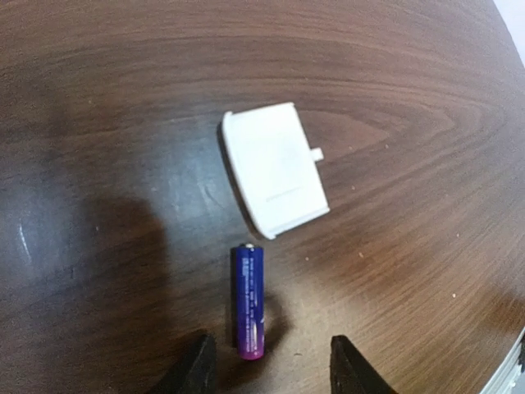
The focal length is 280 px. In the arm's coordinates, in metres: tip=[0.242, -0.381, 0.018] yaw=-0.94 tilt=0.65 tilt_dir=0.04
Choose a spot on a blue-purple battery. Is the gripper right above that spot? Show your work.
Blue-purple battery: at (248, 254)
Where the gripper would land: (265, 341)
Offset right in the image ≈ -0.008 m
Offset up in the image ≈ 0.035 m
Image right, in the arm's axes = (cos(yaw), sin(yaw)) = (cos(-0.94), sin(-0.94)) = (0.590, -0.808)
Image up, in the arm's axes = (-sin(yaw), cos(yaw)) = (0.808, 0.590)
Move = offset right · image right + offset up · image up = -0.008 · (0.590, -0.808) + 0.035 · (0.808, 0.590) = (0.024, 0.027) m
Goal = tip + move = (0.242, -0.381) + (0.024, 0.027) = (0.266, -0.354) m
Length of the move = √(0.024² + 0.027²) = 0.036 m
Lined up (within 0.02 m)? 0.036 ≥ 0.02, so no
